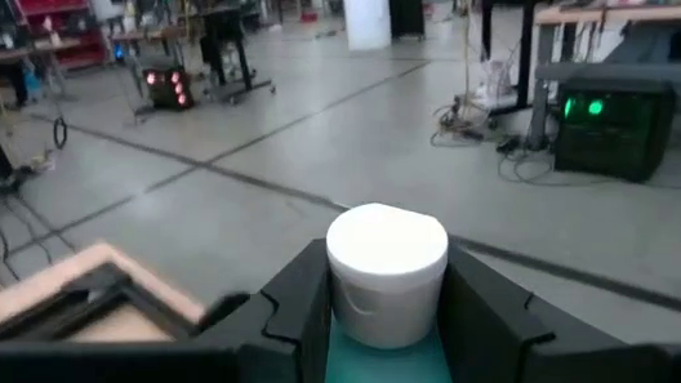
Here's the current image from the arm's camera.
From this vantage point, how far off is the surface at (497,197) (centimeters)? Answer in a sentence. The camera is 229 cm from the surface at (497,197).
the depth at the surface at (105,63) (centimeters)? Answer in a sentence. I'd estimate 576 cm.
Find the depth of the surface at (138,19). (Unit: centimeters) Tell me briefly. Estimated at 485 cm.
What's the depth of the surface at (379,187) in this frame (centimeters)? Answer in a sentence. It's 256 cm away.
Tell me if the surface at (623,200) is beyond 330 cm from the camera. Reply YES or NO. NO.
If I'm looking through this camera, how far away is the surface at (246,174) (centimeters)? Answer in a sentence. It's 295 cm away.
